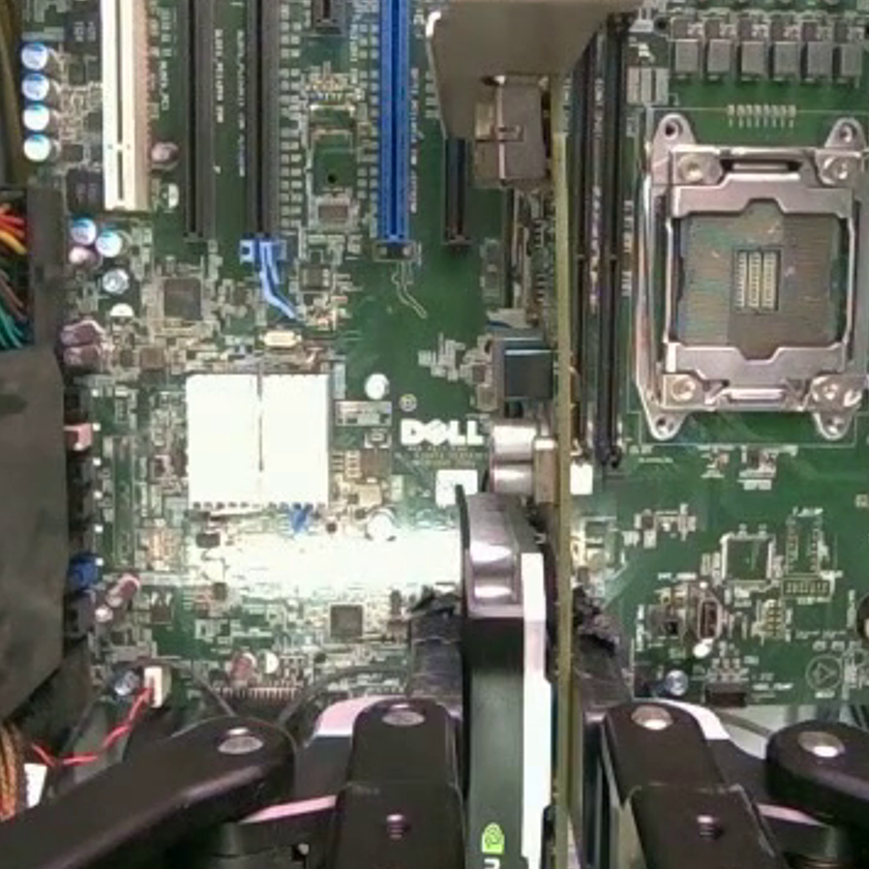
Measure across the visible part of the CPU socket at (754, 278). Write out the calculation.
Physical size ~ 8.3 cm
Opposite edges: (751, 410), (758, 148)
Size in the image = sqrt((758 - 751)**2 + (410 - 148)**2) = 262 px
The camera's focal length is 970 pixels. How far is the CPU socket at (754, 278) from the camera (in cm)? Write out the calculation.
Depth = focal length * physical size / size in the image = 970 * 8.3 / 262 = 30.7 cm
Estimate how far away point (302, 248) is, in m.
0.304
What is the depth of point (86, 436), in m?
0.305
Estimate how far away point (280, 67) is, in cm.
29.8
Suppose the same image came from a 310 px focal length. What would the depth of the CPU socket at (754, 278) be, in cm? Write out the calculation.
Depth = focal length * physical size / size in the image = 310 * 8.3 / 262 = 9.8 cm
